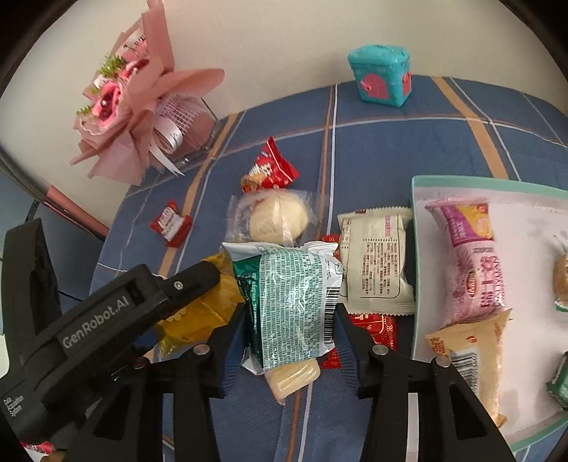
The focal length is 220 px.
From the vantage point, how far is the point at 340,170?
8.87 inches

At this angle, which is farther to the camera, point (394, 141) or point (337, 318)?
point (394, 141)

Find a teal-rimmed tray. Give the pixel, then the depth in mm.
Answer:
(461, 183), 137 mm

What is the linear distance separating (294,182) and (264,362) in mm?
203

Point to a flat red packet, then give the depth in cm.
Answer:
(376, 327), 14.3 cm

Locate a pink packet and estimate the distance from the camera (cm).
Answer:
(468, 259), 10.3 cm

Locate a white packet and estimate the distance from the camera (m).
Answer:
(376, 266), 0.146 m

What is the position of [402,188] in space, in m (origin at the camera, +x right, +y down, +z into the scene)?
(0.112, -0.060, 0.186)

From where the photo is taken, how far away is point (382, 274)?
0.142 meters

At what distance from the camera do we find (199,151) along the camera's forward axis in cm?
38.8

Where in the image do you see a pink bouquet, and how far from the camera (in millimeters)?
(142, 117), 212 millimeters

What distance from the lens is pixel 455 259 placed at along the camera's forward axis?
4.42 inches

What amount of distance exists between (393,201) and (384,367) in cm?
16.5

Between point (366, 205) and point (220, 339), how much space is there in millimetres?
174

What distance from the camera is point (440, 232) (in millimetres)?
140

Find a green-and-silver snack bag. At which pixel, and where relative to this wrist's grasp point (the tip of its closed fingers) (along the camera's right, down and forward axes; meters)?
[291,302], offset (0.001, -0.013, -0.031)

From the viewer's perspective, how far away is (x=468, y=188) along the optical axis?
13.6 cm

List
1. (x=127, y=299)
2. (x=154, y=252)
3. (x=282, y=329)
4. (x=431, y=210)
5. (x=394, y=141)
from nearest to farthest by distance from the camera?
1. (x=127, y=299)
2. (x=282, y=329)
3. (x=431, y=210)
4. (x=394, y=141)
5. (x=154, y=252)

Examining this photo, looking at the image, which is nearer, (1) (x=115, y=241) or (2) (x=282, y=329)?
(2) (x=282, y=329)

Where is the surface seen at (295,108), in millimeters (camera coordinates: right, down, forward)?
(14, -249, 325)

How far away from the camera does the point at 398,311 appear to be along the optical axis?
5.33 inches

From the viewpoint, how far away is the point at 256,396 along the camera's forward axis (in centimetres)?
16.3

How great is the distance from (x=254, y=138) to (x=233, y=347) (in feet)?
1.098
